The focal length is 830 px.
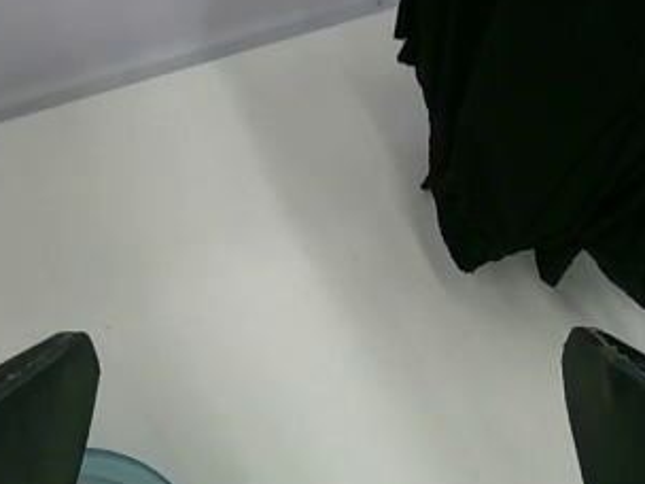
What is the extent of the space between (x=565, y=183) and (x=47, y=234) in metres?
0.388

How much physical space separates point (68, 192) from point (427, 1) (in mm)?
315

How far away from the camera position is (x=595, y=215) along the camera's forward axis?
1.457 ft

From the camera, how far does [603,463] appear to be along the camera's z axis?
0.127m

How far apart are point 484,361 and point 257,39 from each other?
1.187ft

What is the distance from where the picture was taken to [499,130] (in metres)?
0.464

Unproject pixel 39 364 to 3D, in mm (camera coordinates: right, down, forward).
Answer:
(-43, 18, 125)

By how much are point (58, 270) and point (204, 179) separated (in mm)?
131

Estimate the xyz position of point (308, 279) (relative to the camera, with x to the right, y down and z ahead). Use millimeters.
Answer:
(-10, 27, 604)

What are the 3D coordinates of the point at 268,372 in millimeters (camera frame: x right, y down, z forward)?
(-37, 89, 565)

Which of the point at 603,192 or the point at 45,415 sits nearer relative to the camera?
the point at 45,415

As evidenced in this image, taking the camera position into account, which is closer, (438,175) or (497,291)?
(438,175)

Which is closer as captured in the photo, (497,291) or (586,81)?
(586,81)

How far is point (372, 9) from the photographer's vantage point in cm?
77.4

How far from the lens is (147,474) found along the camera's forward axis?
1.461ft

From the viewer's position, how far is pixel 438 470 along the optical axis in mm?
527

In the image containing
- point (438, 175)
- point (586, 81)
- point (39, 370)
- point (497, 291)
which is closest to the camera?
point (39, 370)

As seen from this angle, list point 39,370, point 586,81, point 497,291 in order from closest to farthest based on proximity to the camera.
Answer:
1. point 39,370
2. point 586,81
3. point 497,291

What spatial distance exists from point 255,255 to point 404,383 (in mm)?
145

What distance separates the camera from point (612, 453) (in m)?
0.124

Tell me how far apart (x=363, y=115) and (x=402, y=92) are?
0.137ft

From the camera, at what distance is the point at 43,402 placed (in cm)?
12.4

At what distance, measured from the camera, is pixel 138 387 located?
55.9 cm
